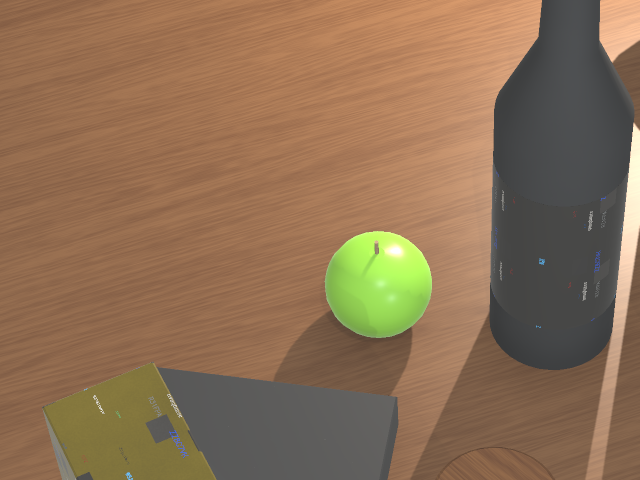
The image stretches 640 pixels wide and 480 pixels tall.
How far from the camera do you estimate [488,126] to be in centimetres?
130.2

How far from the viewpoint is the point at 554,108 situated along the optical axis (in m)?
1.01

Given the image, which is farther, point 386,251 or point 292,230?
point 292,230

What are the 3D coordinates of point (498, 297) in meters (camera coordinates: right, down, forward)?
(0.106, 0.034, 1.149)

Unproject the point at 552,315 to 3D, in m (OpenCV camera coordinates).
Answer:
(0.136, 0.044, 1.128)

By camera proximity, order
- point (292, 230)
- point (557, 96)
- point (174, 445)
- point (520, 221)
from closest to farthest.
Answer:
1. point (174, 445)
2. point (557, 96)
3. point (520, 221)
4. point (292, 230)

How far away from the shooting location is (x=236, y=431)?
43.91 inches

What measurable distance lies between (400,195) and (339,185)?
0.04 meters

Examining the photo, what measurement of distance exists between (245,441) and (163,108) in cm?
30.8

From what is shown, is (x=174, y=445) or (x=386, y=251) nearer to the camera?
(x=174, y=445)

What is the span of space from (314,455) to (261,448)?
31mm

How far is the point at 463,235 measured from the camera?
4.072ft

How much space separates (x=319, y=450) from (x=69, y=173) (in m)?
0.30

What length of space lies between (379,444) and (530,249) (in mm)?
141

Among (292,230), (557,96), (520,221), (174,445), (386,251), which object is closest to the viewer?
(174,445)

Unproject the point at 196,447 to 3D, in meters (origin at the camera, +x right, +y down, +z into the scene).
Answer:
(-0.052, 0.087, 0.805)

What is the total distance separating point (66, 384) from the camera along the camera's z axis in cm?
118.1

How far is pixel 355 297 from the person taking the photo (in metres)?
1.15

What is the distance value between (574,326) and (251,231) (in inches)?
9.18

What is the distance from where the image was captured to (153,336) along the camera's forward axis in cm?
120.1

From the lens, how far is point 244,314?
1209 millimetres

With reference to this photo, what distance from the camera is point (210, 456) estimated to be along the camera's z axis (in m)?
1.10

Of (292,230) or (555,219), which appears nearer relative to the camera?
(555,219)
